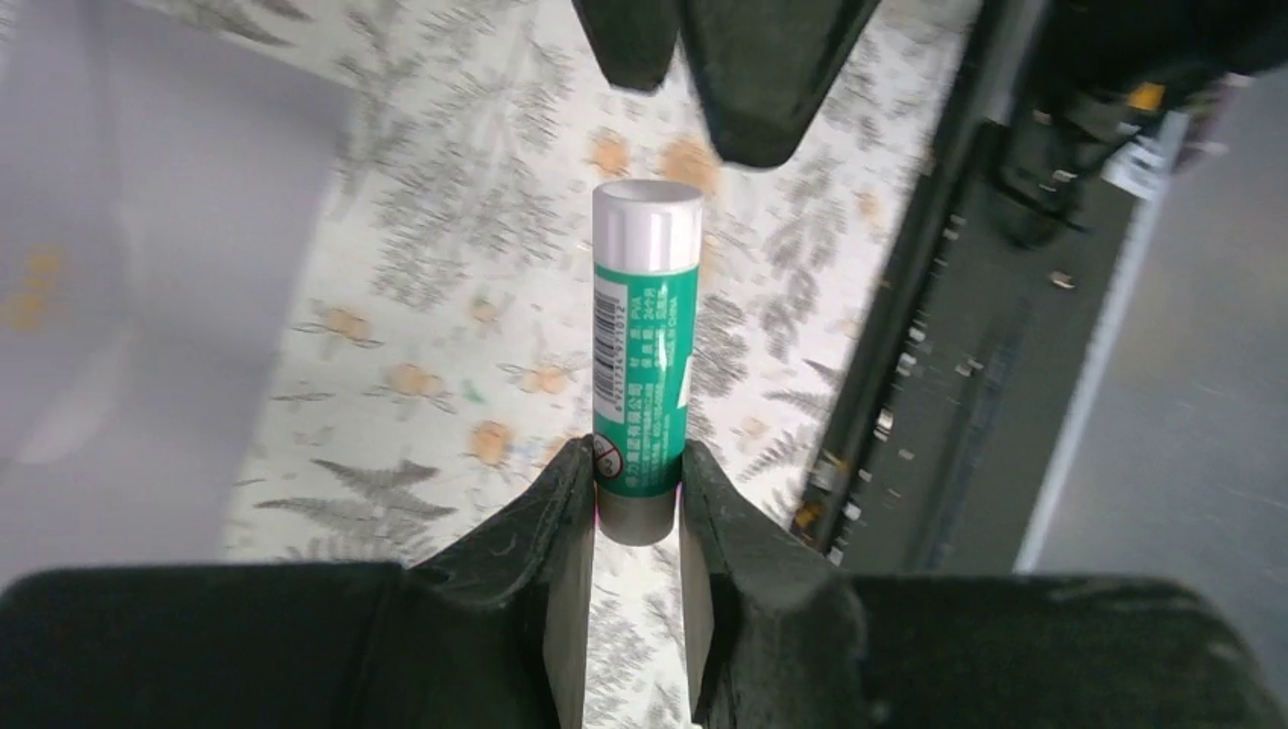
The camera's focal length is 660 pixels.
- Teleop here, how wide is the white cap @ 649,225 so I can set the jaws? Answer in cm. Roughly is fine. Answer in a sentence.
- The true width of the white cap @ 649,225 is 2 cm.
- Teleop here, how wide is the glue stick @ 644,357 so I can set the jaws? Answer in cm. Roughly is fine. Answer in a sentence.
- The true width of the glue stick @ 644,357 is 2 cm.
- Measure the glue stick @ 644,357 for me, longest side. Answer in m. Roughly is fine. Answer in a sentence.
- Based on the photo, the length of the glue stick @ 644,357 is estimated at 0.07 m.
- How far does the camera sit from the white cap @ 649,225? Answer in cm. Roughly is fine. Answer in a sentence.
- From the viewpoint of this photo, the white cap @ 649,225 is 11 cm away.
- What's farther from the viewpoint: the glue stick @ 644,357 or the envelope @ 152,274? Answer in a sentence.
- Of the glue stick @ 644,357 and the envelope @ 152,274, the one farther from the camera is the envelope.
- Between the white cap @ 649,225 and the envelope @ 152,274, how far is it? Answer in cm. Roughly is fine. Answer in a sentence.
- The distance separating the envelope @ 152,274 and the white cap @ 649,225 is roughly 24 cm.
